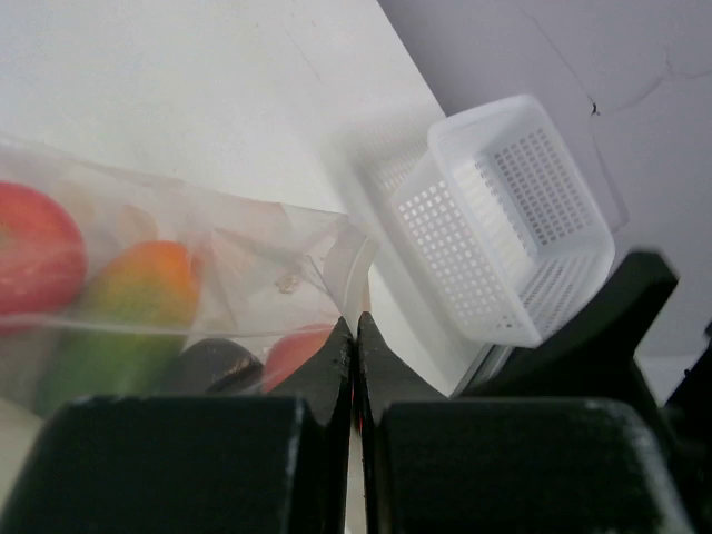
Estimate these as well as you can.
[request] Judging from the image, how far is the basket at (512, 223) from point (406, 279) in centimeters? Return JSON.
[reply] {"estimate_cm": 27.8}
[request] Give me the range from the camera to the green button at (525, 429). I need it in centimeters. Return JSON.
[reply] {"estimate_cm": null}
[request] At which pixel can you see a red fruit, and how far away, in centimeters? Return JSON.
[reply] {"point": [32, 250], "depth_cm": 25.3}
